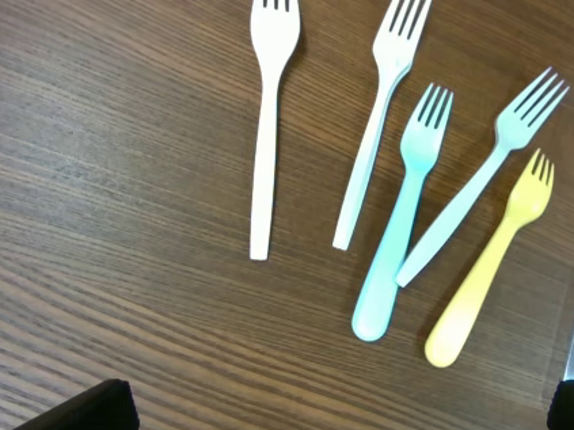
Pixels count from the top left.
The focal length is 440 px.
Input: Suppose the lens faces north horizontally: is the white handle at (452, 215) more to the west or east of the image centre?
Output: East
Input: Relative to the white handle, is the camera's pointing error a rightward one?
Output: No
